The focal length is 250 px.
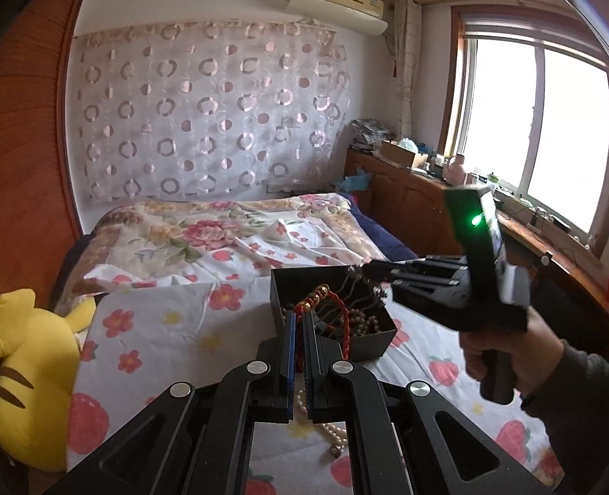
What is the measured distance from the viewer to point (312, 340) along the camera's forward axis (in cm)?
9.5

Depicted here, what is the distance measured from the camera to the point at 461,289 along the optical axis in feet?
0.54

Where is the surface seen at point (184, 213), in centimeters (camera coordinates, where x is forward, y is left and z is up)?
(115.4, 61.0, 18.0)

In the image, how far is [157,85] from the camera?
129.1 cm

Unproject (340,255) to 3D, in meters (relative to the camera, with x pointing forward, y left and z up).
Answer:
(0.942, -0.138, -0.030)

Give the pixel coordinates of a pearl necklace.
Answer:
(332, 429)

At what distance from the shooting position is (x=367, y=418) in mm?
53

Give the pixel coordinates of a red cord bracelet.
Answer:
[346, 328]

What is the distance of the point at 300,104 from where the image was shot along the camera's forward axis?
180.9 cm

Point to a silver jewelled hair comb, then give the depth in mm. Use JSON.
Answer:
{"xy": [349, 288], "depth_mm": 354}

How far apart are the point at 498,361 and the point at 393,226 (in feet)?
5.78

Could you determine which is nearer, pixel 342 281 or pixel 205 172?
pixel 342 281

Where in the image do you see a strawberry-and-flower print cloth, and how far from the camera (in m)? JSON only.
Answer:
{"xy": [166, 325], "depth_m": 0.283}

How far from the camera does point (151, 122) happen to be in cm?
142.6

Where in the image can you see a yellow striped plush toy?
(25, 378)

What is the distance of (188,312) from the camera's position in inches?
12.15

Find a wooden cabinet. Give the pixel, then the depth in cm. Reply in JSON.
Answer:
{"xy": [412, 200], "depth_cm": 161.4}

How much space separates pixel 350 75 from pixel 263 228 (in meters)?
1.73

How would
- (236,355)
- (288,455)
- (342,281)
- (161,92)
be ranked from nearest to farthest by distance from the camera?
(288,455) < (236,355) < (342,281) < (161,92)

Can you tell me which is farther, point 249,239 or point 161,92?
point 161,92

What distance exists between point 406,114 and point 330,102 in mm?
680

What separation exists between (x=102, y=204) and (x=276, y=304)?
6.920 feet

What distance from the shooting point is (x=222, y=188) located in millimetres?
1957
